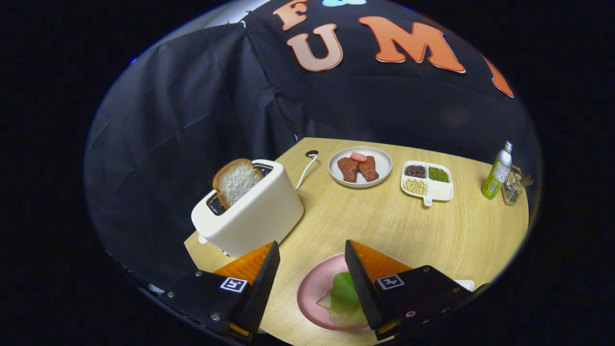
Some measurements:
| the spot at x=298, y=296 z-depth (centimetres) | 19 |
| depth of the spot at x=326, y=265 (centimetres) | 24 |
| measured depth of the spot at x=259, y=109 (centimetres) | 88 |
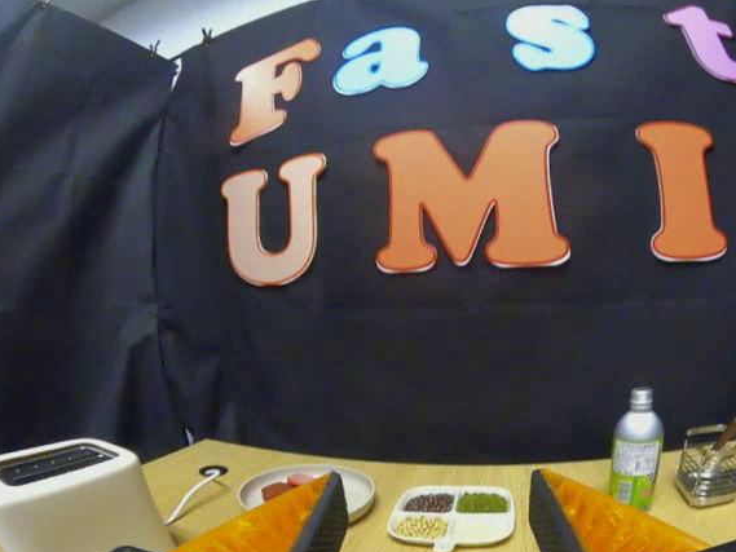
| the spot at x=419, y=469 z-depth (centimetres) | 61 |
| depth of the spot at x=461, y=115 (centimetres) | 80 |
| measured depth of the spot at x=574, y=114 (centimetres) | 70 |
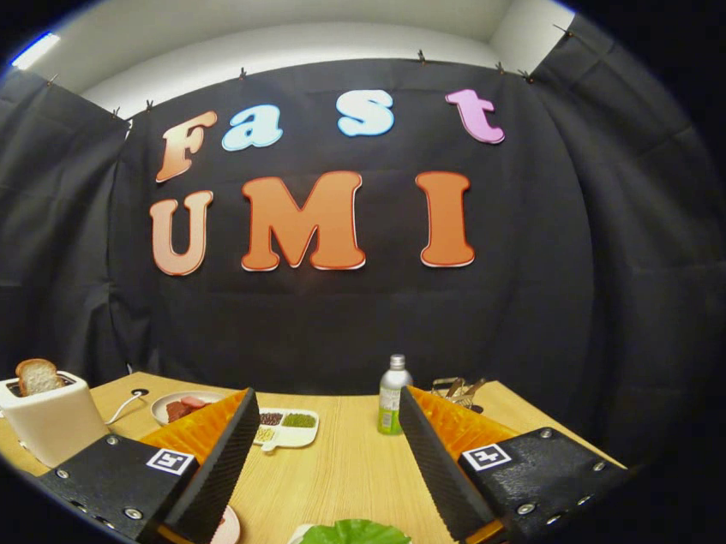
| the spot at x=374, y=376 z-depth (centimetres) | 75 |
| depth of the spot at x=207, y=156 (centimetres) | 82 |
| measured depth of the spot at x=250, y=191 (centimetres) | 80 |
